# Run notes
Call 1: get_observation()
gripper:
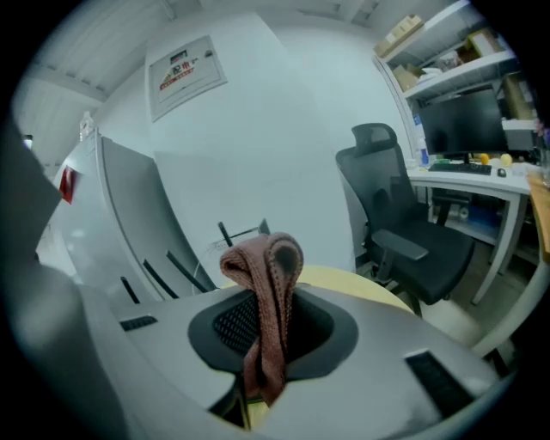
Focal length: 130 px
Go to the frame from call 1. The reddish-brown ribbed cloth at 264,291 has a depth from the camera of 3.1 inches.
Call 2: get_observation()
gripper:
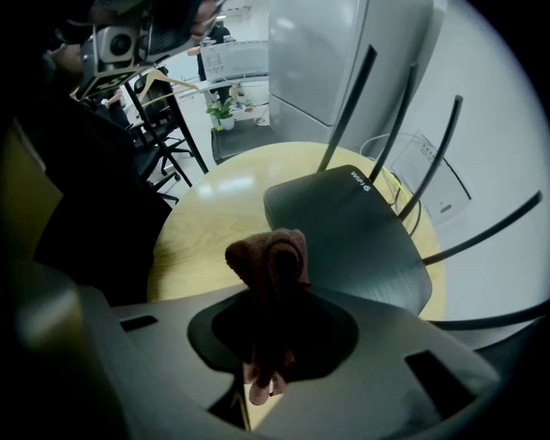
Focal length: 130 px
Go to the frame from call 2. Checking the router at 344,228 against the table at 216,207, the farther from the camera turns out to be the table.
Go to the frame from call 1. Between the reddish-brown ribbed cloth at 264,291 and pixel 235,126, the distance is 26.9 inches.
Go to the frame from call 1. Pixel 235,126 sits 20.8 inches from the camera.
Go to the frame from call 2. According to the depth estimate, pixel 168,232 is 7.3 inches from the camera.
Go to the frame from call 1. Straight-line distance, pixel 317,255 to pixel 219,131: 33.2 inches.
